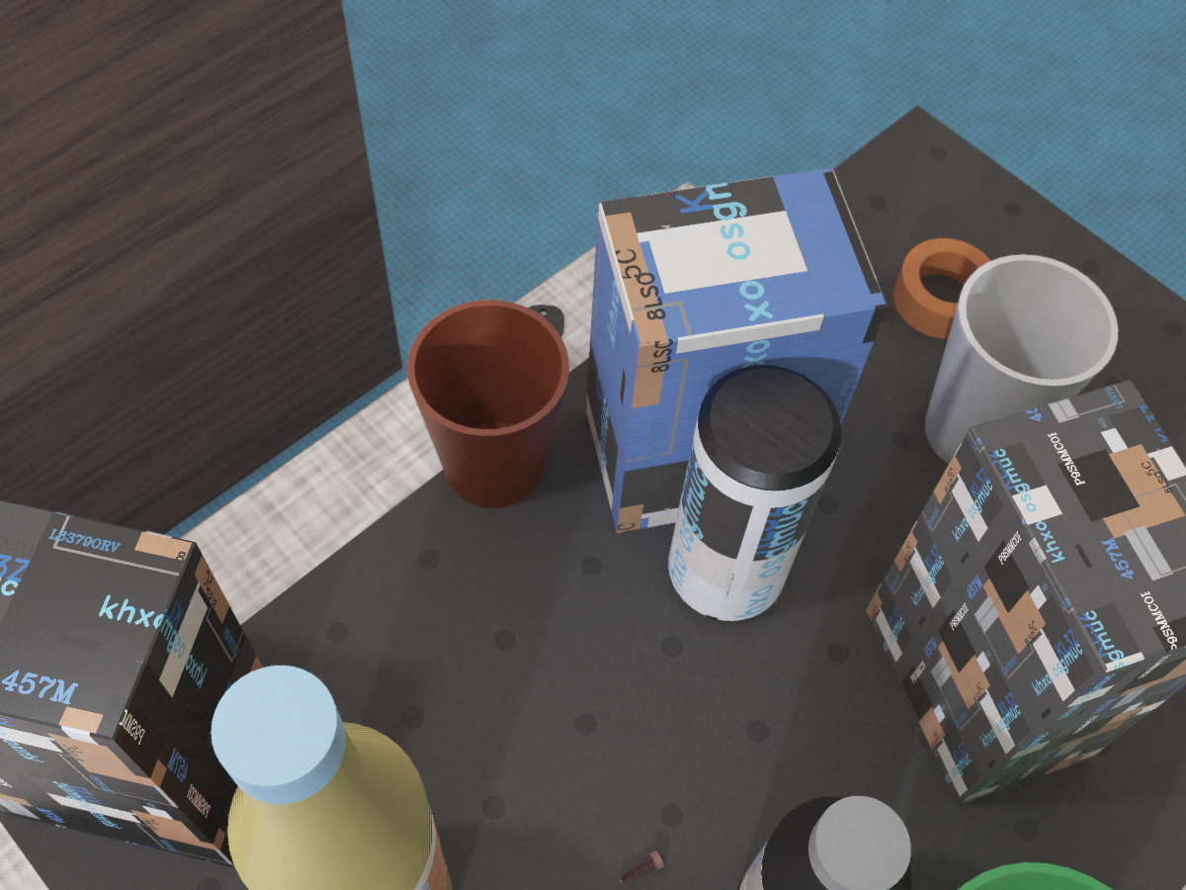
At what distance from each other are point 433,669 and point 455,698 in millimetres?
16

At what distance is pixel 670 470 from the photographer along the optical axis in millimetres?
557

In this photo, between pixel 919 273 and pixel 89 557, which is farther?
pixel 919 273

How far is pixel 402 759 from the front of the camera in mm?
401

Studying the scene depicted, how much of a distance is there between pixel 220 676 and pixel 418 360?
159 millimetres

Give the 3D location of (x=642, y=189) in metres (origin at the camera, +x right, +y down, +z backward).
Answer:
(0.057, -0.291, -1.493)

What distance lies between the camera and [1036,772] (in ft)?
1.768

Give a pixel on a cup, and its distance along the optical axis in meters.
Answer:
[1023,335], 0.604 meters

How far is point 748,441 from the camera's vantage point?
473 millimetres

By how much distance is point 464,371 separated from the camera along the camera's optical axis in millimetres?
588

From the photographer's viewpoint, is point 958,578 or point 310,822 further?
point 958,578

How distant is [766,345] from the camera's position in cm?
48.6

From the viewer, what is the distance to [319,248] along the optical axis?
112.3cm

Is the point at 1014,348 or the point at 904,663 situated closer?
the point at 904,663

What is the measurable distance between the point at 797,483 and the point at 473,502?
0.186 meters

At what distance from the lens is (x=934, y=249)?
2.183 ft

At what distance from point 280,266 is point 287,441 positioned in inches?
9.91

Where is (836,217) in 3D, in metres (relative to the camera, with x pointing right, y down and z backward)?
(0.093, -0.087, -0.499)
